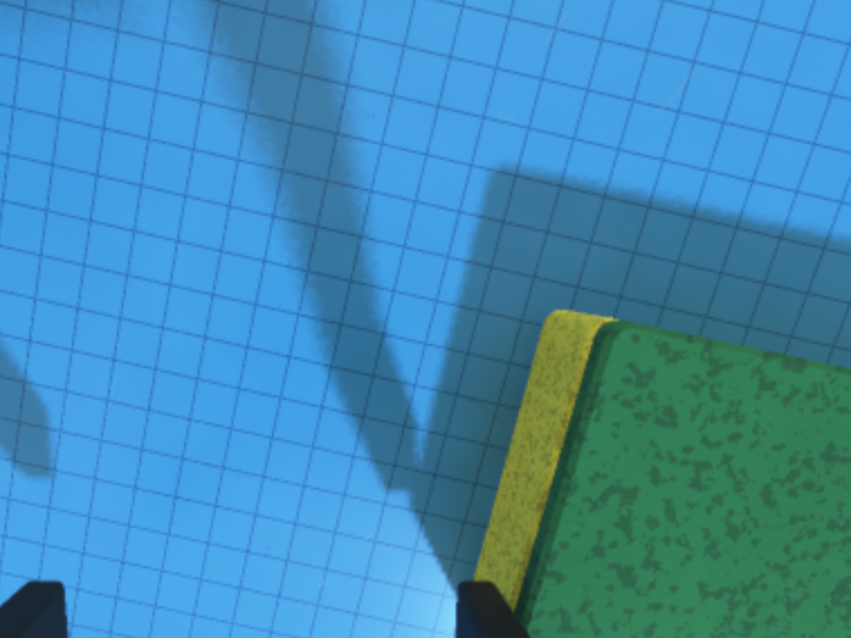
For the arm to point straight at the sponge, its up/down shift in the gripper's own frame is 16 millimeters up.
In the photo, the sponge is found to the right of the gripper.
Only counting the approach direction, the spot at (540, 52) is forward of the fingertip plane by 26 millimeters.
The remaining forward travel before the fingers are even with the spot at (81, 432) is 30 millimeters.
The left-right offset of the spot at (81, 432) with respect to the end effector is 41 millimeters to the left.
